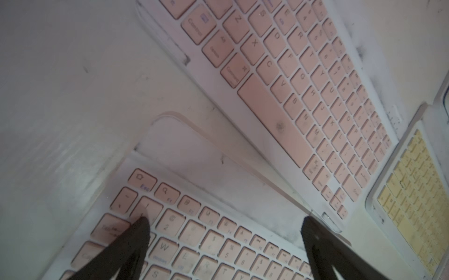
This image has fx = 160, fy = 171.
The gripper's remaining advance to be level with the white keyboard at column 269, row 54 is 62 millimeters.
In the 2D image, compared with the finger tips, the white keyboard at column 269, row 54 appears higher.
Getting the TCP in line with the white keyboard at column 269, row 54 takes 31 millimeters right and 87 millimeters up.
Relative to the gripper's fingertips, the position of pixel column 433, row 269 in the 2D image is lower.
